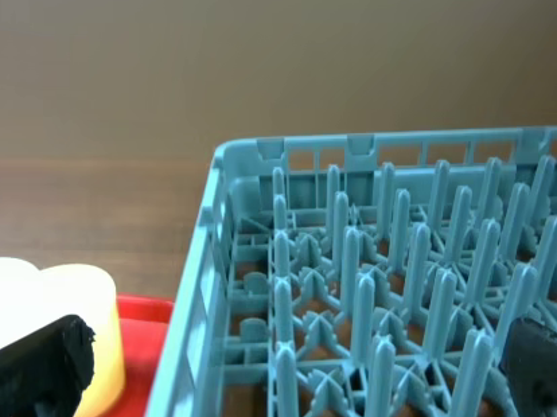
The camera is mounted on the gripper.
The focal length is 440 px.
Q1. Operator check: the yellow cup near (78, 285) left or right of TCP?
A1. left

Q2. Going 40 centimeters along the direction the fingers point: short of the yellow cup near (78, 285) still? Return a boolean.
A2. false

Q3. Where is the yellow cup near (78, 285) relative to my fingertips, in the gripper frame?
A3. left: 15.2 centimeters / down: 12.2 centimeters / forward: 17.0 centimeters

